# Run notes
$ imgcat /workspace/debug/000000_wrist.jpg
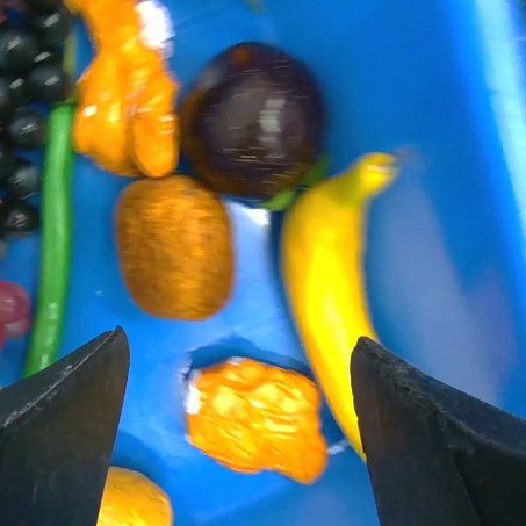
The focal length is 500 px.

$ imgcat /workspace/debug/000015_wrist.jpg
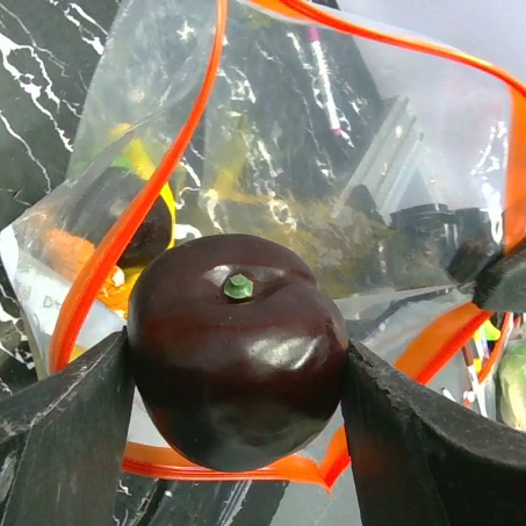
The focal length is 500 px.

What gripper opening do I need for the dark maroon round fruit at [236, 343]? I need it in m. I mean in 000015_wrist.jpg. It measures about 0.05 meters.
